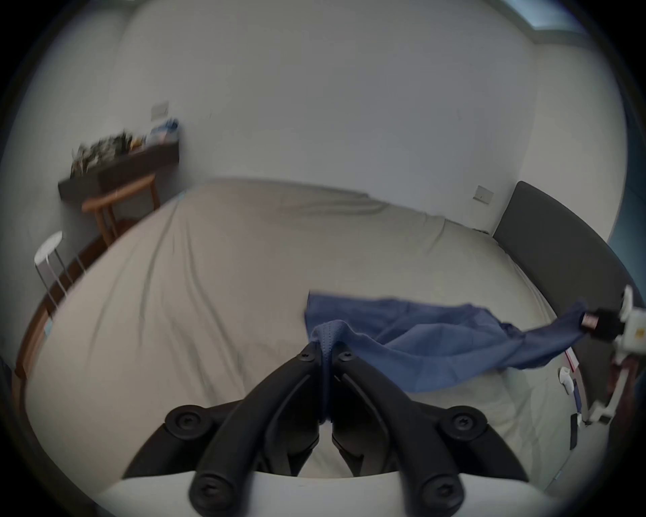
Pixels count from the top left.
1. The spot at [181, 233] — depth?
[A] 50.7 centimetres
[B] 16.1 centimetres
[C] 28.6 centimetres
[A]
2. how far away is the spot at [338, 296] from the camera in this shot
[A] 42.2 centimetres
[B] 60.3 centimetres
[A]
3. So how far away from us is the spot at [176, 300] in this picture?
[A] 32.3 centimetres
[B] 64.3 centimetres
[A]
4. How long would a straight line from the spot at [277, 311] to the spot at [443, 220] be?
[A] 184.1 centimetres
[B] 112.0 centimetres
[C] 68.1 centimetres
[B]
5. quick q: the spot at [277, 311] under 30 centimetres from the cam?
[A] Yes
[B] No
[B]
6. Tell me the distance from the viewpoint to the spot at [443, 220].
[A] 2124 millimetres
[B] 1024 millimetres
[B]
